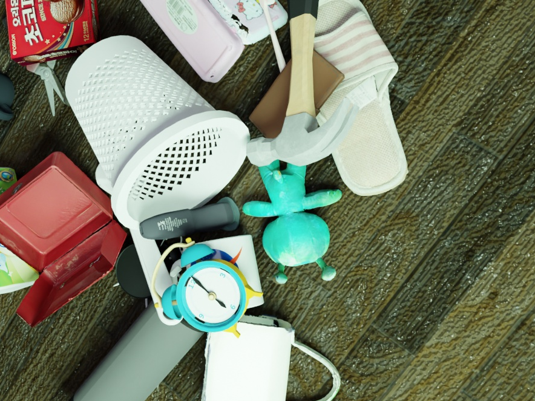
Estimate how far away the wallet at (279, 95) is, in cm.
69.8
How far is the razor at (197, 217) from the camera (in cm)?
73.3
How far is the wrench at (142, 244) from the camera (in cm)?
76.0
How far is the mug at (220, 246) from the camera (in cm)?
73.0
